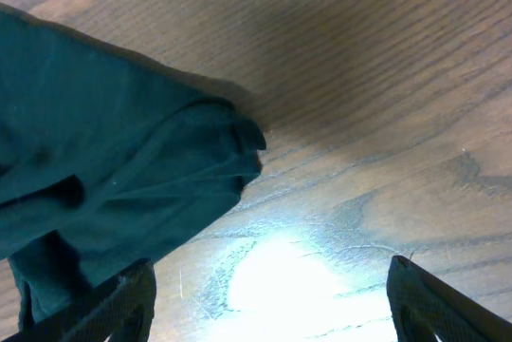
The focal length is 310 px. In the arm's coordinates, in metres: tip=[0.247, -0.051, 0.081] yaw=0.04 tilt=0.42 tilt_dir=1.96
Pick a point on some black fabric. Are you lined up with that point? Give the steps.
Black fabric: pixel (113, 160)
Spot straight below the gripper: (293, 220)
Offset right in the image ≈ -0.119 m
Offset up in the image ≈ 0.037 m
Image right, in the arm's axes = (cos(yaw), sin(yaw)) = (cos(0.04), sin(0.04)) = (0.999, 0.040)
Image up, in the arm's axes = (-sin(yaw), cos(yaw)) = (-0.040, 0.999)
Move = offset right × image right + offset up × image up = -0.119 × (0.999, 0.040) + 0.037 × (-0.040, 0.999) = (-0.120, 0.032) m
Goal = tip + move = (0.247, -0.051) + (-0.120, 0.032) = (0.127, -0.019) m
Length of the move = √((-0.120)² + 0.032²) = 0.124 m
Lined up (within 0.02 m)? 0.124 ≥ 0.02, so no
